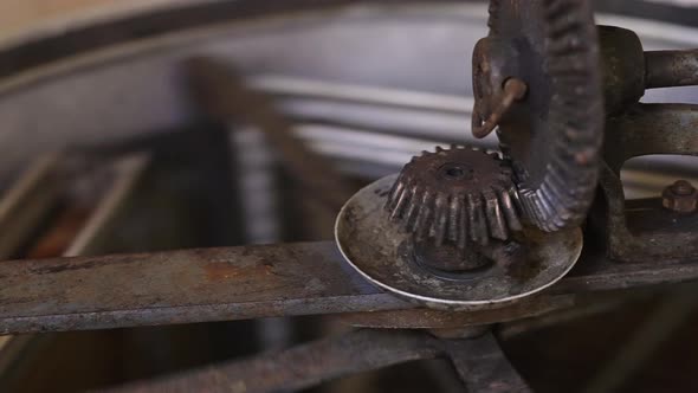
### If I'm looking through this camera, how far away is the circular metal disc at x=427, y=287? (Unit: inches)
About 28.2 in.

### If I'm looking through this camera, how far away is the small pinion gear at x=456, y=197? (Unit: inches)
About 27.1 in.

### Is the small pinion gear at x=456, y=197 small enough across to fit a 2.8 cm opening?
no

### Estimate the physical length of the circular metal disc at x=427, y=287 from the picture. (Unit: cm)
Around 12.1 cm, longest side.

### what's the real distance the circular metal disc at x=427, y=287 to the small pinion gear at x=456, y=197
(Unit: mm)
I get 58 mm.

